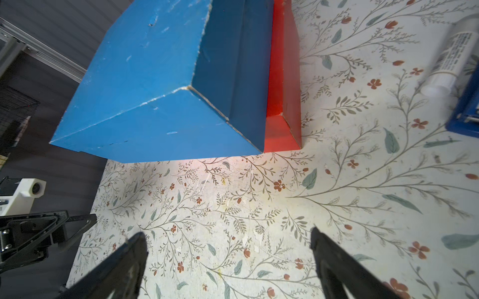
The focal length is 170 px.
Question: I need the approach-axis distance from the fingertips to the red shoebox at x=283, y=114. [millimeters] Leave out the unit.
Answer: 131

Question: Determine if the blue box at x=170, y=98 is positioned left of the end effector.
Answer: yes

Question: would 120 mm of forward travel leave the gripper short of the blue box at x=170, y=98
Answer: no

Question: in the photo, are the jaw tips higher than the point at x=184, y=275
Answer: yes

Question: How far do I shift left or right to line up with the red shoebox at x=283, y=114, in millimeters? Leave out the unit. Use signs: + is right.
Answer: 59

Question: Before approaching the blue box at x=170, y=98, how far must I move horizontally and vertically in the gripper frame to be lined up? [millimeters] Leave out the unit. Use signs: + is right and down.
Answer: [-43, -65]

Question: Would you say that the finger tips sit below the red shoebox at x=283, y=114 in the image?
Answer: yes

